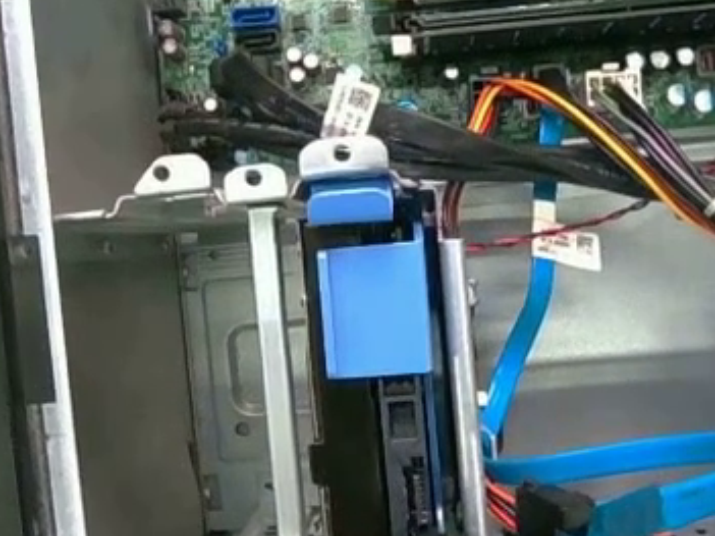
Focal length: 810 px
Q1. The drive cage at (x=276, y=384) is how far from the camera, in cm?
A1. It's about 16.5 centimeters away.

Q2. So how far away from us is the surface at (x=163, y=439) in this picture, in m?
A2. Roughly 0.274 meters from the viewpoint.

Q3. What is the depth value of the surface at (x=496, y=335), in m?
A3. 0.315 meters or so.

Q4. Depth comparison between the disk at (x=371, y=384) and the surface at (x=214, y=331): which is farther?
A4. That's the surface at (x=214, y=331).

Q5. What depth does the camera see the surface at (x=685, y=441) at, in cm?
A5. Approximately 19.6 centimeters.

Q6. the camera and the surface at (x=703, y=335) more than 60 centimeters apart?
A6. Nope.

